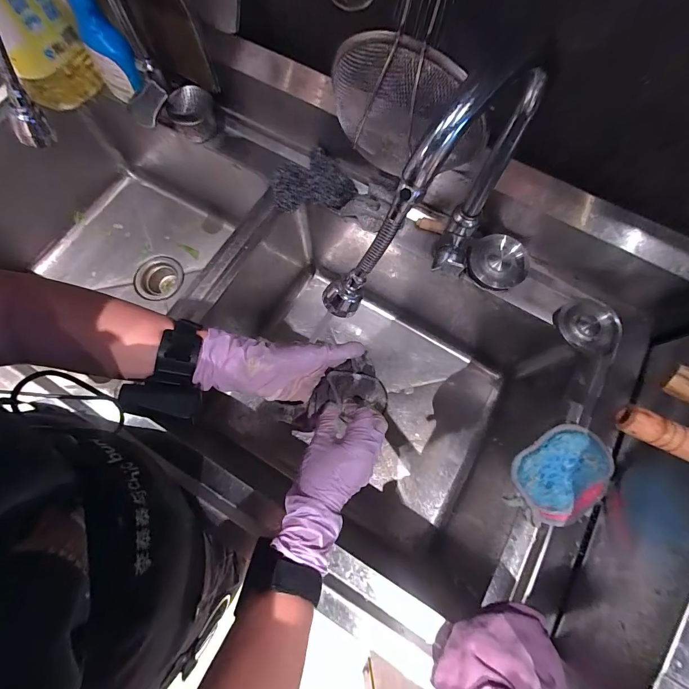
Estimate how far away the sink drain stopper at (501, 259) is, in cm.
50.9
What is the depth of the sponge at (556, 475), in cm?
42.7
